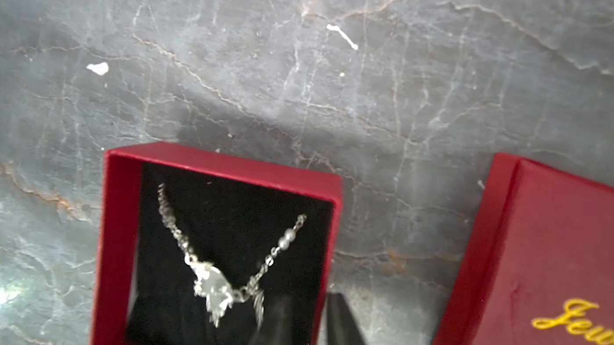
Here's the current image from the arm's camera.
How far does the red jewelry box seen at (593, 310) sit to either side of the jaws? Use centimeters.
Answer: right: 9.0 centimeters
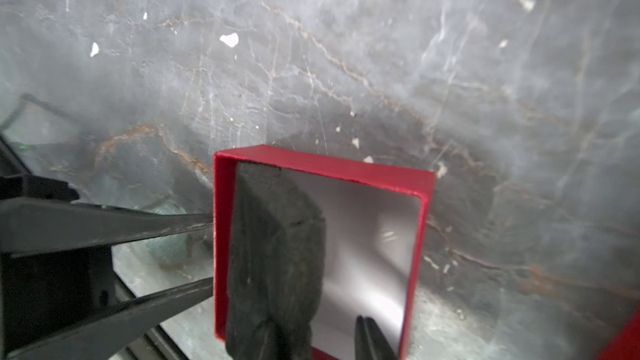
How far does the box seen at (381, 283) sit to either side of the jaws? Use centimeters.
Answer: right: 2.7 centimeters
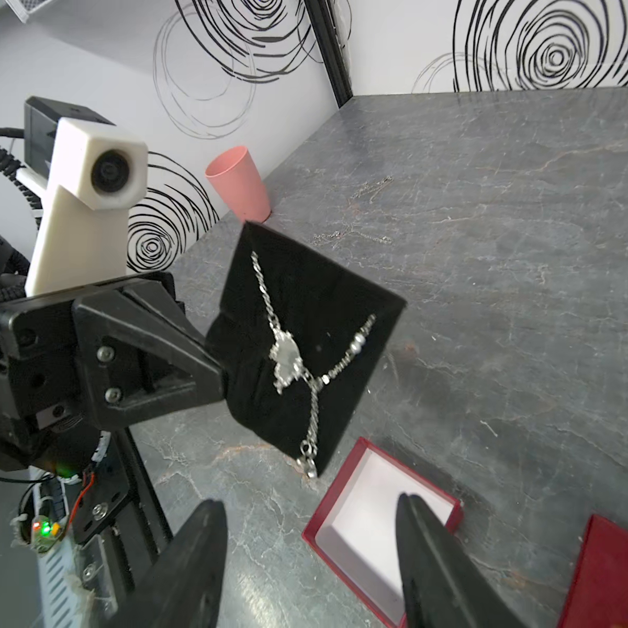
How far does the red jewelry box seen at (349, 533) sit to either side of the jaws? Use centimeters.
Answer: right: 2.9 centimeters
